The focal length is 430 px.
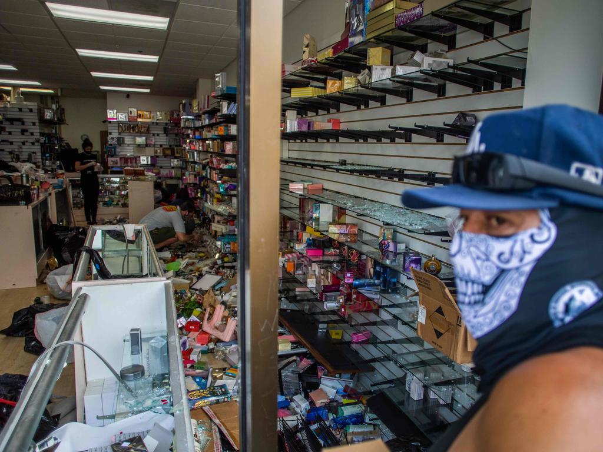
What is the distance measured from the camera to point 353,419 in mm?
3104

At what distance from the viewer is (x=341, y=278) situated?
3746mm

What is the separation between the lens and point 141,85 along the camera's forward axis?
511 inches

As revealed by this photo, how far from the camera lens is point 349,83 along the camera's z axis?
3.43 meters

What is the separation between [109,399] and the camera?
2.08 metres

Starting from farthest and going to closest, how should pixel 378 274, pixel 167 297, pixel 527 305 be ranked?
pixel 378 274 → pixel 167 297 → pixel 527 305

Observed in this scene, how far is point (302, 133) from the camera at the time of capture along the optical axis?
4.53m

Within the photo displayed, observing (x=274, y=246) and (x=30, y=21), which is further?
(x=30, y=21)

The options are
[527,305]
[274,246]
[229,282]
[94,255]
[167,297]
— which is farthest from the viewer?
[229,282]

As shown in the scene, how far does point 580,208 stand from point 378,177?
295 cm

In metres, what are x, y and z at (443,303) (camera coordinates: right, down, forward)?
(0.72, 0.39, 2.16)

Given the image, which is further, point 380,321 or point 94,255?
point 380,321

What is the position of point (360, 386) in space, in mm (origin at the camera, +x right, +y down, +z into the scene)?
(499, 1357, 3621)

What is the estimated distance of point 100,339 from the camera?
2438 mm

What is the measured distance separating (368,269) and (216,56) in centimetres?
656

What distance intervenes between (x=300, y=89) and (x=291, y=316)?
7.82 ft

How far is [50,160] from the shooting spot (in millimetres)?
13164

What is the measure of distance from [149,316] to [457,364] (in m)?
1.88

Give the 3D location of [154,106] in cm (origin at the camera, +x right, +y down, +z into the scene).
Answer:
(-523, -425, 1530)

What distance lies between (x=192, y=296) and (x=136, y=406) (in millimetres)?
3599

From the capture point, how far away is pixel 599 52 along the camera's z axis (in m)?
1.86

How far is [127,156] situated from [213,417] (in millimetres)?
13702

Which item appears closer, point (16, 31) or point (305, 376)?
point (305, 376)
